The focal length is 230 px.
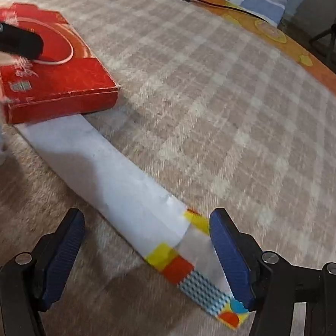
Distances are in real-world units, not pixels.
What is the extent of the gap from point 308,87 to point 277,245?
196mm

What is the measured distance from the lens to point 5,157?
122 mm

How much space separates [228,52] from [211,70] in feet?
0.15

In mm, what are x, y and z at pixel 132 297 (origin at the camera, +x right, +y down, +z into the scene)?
(-17, 69, 110)

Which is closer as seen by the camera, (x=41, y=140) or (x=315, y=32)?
(x=41, y=140)

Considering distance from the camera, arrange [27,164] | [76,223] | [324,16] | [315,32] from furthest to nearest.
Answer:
[315,32] → [324,16] → [27,164] → [76,223]

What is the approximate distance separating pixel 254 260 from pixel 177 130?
0.11 metres

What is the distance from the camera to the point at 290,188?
165 mm

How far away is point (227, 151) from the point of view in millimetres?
166

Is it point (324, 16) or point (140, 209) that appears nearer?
point (140, 209)

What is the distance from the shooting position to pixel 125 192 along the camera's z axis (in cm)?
12.1

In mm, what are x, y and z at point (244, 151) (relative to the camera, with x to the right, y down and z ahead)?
(57, -12, 169)

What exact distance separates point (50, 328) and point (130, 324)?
0.04 meters

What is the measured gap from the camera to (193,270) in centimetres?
11.3

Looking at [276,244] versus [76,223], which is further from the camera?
[276,244]

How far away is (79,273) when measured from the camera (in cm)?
11.0

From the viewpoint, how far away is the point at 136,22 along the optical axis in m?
0.22

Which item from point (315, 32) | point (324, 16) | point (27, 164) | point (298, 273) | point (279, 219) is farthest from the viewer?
point (315, 32)

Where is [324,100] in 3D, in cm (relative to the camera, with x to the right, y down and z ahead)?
(19.4, -7.8, 23.2)

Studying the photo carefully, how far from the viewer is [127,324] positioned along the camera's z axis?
4.05 inches

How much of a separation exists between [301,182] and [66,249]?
17.4 centimetres

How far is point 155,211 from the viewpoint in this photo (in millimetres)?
118

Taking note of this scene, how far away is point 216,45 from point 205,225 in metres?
0.19
